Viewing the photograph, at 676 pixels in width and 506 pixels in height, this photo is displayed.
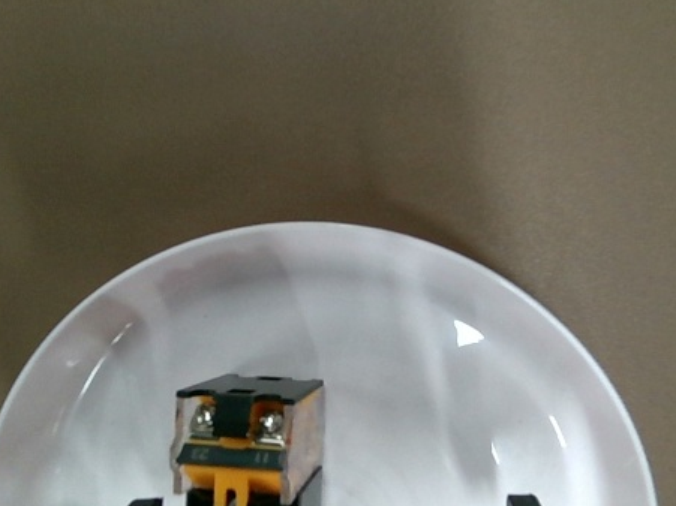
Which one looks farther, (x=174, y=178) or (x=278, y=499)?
(x=174, y=178)

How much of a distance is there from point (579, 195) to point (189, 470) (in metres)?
0.12

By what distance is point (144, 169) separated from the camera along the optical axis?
0.540 feet

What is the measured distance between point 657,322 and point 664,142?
49 mm

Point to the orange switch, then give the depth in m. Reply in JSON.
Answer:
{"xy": [251, 452], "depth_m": 0.130}

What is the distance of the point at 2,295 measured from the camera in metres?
0.17

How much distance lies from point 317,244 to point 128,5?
8.2 cm

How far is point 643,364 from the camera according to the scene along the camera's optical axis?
0.516 ft

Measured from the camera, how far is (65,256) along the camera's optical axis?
16.8 cm

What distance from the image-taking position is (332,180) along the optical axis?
0.16 metres

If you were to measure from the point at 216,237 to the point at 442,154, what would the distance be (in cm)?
6.4

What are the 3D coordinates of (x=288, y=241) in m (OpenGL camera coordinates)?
(-0.012, 0.003, -0.150)

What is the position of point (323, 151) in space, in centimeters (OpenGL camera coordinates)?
(-0.4, 2.7, -16.0)

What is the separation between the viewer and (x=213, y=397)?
0.13 meters

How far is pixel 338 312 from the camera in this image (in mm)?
157

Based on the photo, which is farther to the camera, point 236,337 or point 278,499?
point 236,337

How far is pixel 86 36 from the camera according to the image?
0.16m
